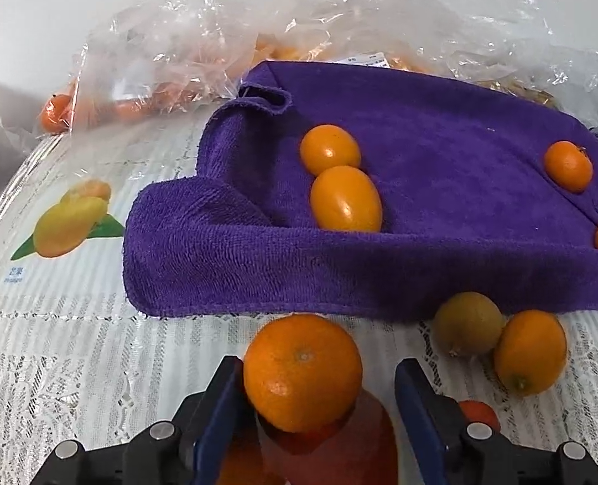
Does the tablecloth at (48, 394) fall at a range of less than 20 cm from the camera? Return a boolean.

true

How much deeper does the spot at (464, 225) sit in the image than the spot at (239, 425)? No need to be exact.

7 cm

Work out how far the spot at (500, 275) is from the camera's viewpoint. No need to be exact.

12 cm

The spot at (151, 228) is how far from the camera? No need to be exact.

12 cm

